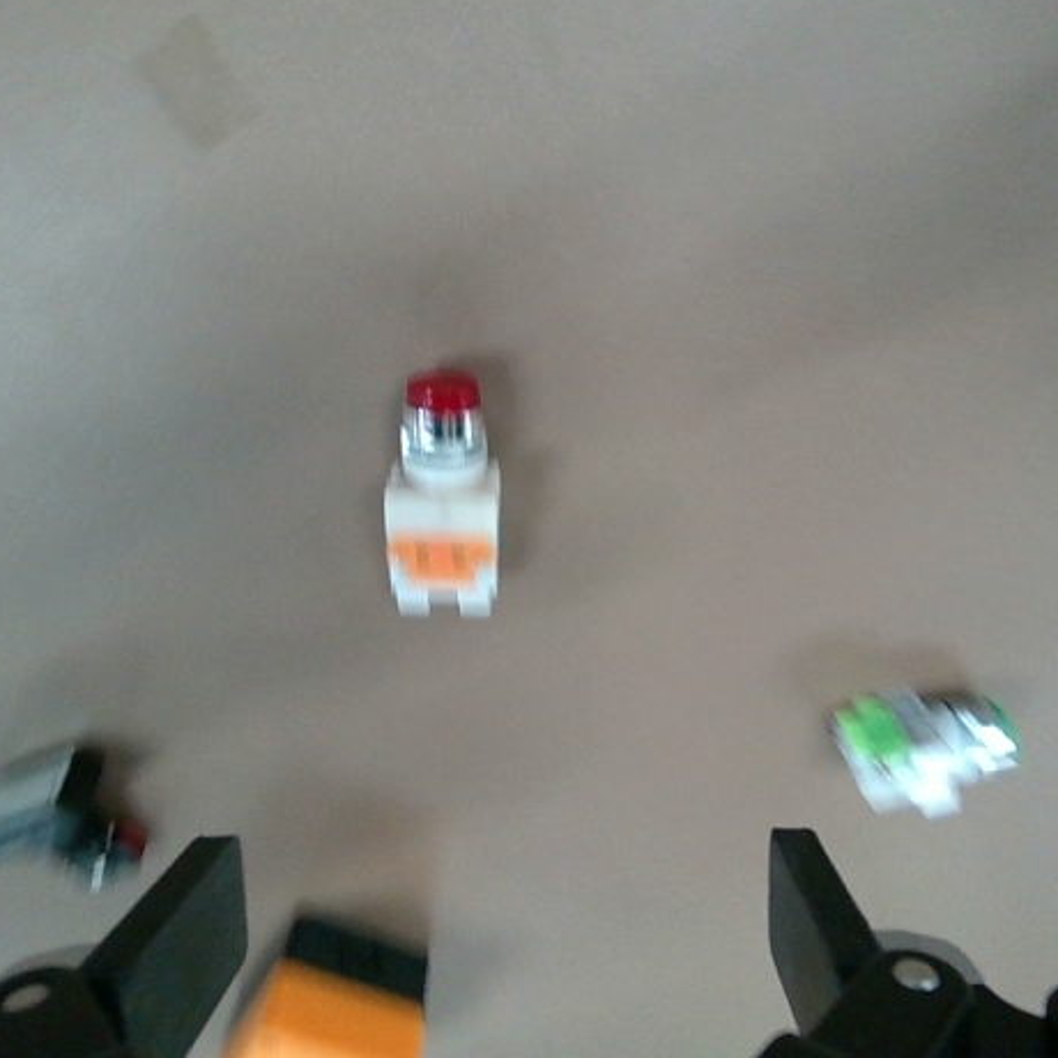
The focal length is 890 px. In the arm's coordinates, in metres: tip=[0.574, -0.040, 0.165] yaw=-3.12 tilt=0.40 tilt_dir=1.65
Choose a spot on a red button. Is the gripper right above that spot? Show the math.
Red button: pixel (445, 497)
Spot straight below the gripper: (524, 471)
Offset right in the picture: about -0.025 m
Offset up in the picture: about 0.004 m
Picture right, in the arm's axes = (cos(yaw), sin(yaw)) = (cos(-3.12), sin(-3.12)) = (-1.000, -0.022)
Picture up, in the arm's axes = (-sin(yaw), cos(yaw)) = (0.022, -1.000)
Move = offset right * picture right + offset up * picture up = -0.025 * (-1.000, -0.022) + 0.004 * (0.022, -1.000) = (0.025, -0.003) m
Goal = tip + move = (0.574, -0.040) + (0.025, -0.003) = (0.599, -0.043) m
Length of the move = sqrt(0.025^2 + (-0.003)^2) = 0.025 m
Lined up (within 0.02 m)? 0.025 >= 0.02, so no
